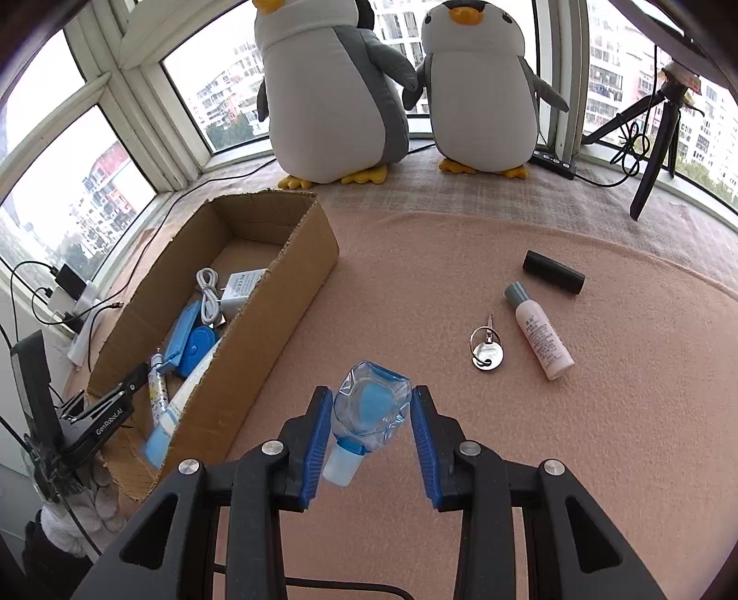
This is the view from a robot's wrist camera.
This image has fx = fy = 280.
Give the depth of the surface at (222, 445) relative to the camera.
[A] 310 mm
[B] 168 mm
[B] 168 mm

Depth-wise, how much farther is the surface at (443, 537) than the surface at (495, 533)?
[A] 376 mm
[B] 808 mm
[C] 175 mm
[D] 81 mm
[D] 81 mm

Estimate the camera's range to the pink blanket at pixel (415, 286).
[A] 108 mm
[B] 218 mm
[B] 218 mm

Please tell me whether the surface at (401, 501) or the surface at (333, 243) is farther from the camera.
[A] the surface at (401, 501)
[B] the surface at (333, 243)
[B] the surface at (333, 243)

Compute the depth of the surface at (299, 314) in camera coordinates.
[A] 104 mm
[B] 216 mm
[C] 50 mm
[B] 216 mm

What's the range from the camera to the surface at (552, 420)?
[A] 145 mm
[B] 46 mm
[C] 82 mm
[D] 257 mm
[A] 145 mm

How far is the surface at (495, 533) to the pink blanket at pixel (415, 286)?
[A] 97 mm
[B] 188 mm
[B] 188 mm

